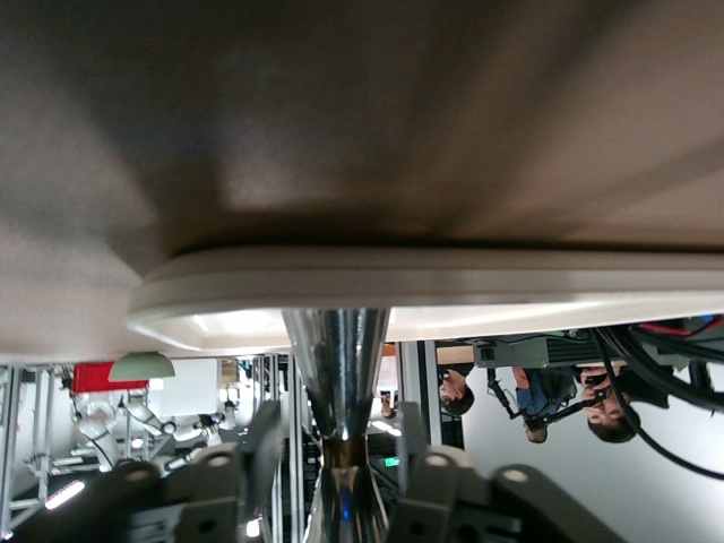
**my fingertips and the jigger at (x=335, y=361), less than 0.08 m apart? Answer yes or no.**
Yes

